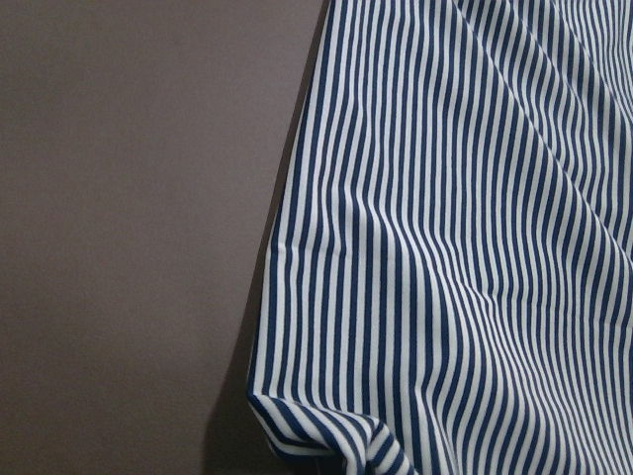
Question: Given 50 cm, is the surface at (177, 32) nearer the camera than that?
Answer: Yep.

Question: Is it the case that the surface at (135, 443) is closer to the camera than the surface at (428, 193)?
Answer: Yep.

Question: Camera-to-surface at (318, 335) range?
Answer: 18.7 cm.

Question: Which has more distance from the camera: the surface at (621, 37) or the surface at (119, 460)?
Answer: The surface at (621, 37).

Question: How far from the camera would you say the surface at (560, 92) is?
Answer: 28.0 cm.

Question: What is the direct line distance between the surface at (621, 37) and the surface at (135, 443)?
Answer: 39.2 cm.

